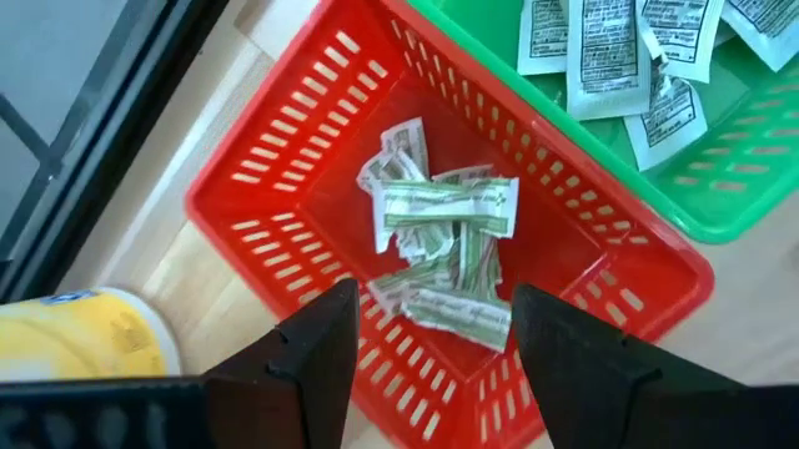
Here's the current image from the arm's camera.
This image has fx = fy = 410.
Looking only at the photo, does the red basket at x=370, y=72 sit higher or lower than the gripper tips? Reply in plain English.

In the photo, the red basket at x=370, y=72 appears higher than the gripper tips.

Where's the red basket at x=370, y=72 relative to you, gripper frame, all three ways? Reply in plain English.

The fingertips will meet the red basket at x=370, y=72 after a gripper-frame move of 2.5 cm left, 5.9 cm up and 9.2 cm forward.

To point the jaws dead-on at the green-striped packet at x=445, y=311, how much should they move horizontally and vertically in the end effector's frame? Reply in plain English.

In gripper coordinates, pointing the fingers straight at the green-striped packet at x=445, y=311 calls for a shift of 0.8 cm right and 3.7 cm down.

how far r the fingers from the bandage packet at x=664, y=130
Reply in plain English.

The straight-line distance between the gripper tips and the bandage packet at x=664, y=130 is 11.1 cm.

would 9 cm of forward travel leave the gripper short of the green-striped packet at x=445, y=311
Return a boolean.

False

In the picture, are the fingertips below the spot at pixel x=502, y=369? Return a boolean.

False.

